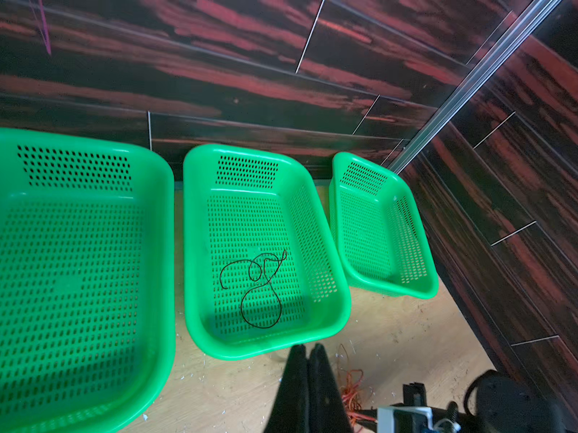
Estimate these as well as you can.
Depth to the point at [263, 316], please. I need it in meters. Roughly is fine.
0.44 m
From where this photo was taken, how far away is the point at [230, 347] (meters)? Roughly is fine.
0.32 m
Check whether the distance from the camera to the point at [555, 15] is below 1 m. Yes or no?
yes
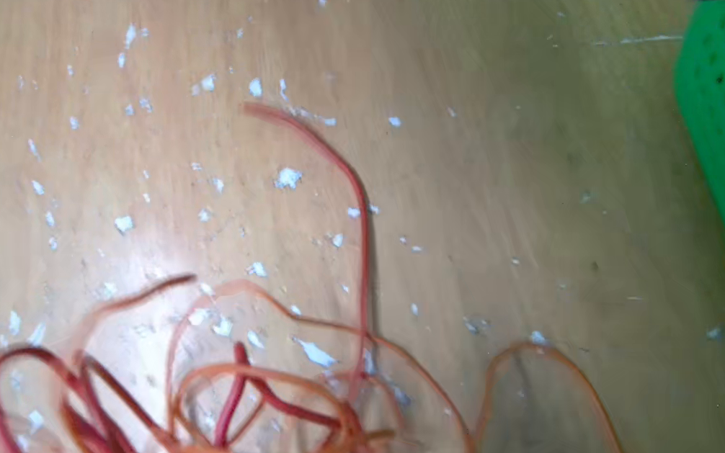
Depth to the point at [86, 423], please. I need it in meters. Roughly is fine.
0.18 m
From where this photo was taken, how far away is the point at [481, 374] (meters)? Roughly is fine.
0.18 m
Check whether the distance from the camera to the point at [256, 442] is below 0.4 m. Yes or no?
yes
